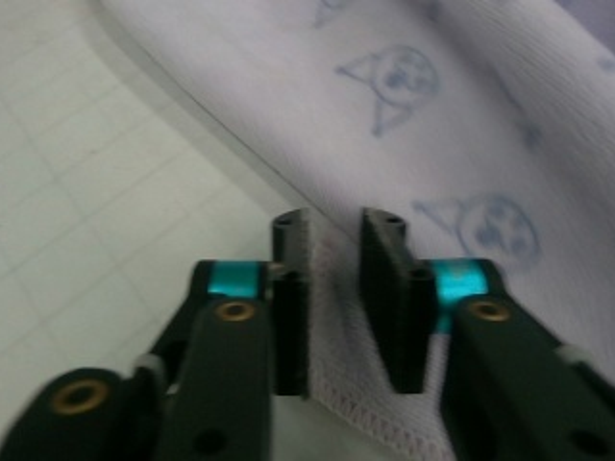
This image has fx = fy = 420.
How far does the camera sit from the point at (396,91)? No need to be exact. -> The point at (396,91) sits about 118 millimetres away.
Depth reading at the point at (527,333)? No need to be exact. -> The depth is 62 millimetres.
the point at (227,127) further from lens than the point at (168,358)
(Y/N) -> Y
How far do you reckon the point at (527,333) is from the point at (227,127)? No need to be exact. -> Just about 103 millimetres.
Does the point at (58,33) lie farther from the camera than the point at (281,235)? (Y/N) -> Y
